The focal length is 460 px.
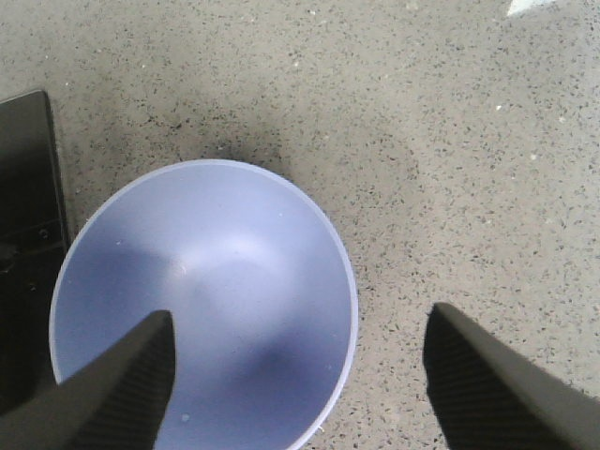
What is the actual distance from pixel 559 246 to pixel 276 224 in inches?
6.52

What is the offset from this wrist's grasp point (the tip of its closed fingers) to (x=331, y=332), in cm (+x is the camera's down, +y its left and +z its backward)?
(2.8, -1.3, -11.7)

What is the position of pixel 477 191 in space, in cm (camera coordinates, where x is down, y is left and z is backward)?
(-1.5, -10.7, -28.4)

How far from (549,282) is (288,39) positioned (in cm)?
23.2

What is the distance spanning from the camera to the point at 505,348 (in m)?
0.09

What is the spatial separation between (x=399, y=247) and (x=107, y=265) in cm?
17.0

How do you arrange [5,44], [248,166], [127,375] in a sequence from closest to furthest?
[127,375]
[248,166]
[5,44]

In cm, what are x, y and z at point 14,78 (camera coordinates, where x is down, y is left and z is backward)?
(-10.5, 22.1, -35.4)

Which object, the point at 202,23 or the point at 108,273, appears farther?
the point at 202,23

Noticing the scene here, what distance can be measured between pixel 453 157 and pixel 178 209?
0.17 m

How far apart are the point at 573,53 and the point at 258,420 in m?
0.29

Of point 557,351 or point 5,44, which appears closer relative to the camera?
point 557,351

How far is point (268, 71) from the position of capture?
0.32 metres

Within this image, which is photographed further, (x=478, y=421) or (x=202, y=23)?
(x=202, y=23)

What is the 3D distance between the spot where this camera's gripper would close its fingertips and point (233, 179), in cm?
13.9

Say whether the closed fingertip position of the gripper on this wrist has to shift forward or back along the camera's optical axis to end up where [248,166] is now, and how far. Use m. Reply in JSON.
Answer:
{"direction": "forward", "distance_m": 0.113}

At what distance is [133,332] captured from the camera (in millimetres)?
99

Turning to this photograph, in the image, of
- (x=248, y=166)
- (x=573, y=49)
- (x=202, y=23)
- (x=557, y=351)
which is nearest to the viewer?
(x=248, y=166)

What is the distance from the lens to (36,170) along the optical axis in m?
0.33

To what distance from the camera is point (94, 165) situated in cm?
32.5

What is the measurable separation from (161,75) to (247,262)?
0.15 metres

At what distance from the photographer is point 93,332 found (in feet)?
0.81

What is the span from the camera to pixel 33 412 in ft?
0.23

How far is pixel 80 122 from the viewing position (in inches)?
13.21

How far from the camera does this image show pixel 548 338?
259 mm

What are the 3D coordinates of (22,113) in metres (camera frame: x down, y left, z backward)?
(-0.074, 0.207, -0.340)

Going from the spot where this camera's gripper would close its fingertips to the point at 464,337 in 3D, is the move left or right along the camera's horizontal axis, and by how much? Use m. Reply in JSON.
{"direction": "right", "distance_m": 0.032}
